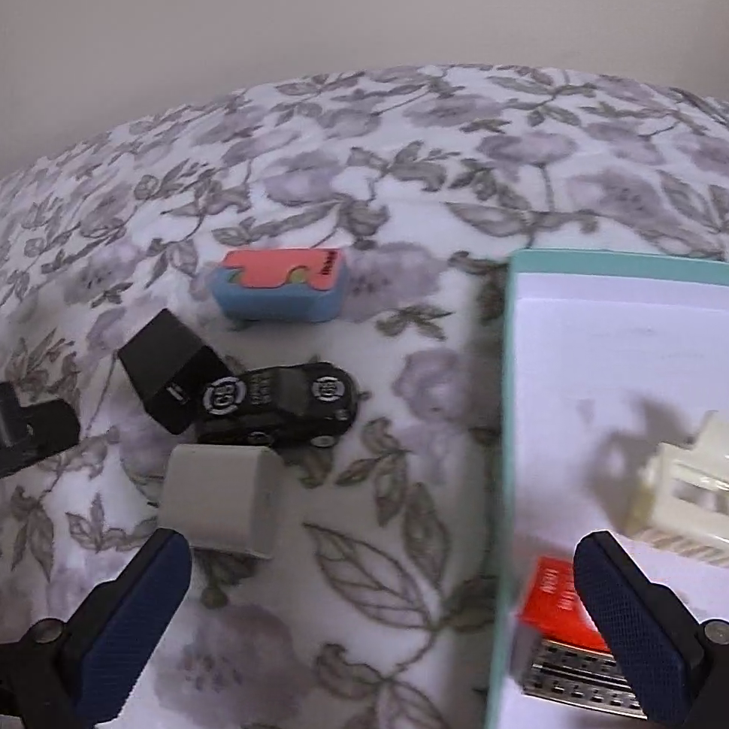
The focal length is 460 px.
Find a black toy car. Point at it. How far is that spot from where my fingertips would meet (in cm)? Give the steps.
Where the fingertips would meet: pixel (381, 525), depth: about 12.9 cm
Black toy car: pixel (309, 401), depth: about 18.7 cm
Forward = object depth - fingertip depth = 18.7 - 12.9 = 5.8 cm
Right of the fingertips: about -2.9 cm
Down from the fingertips: about -3.5 cm
Distance = sqrt(forward^2 + right^2 + down^2) = sqrt(5.8^2 + (-2.9)^2 + (-3.5)^2) = 7.4 cm
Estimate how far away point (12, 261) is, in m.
0.359
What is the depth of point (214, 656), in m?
0.160
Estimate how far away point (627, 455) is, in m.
0.166
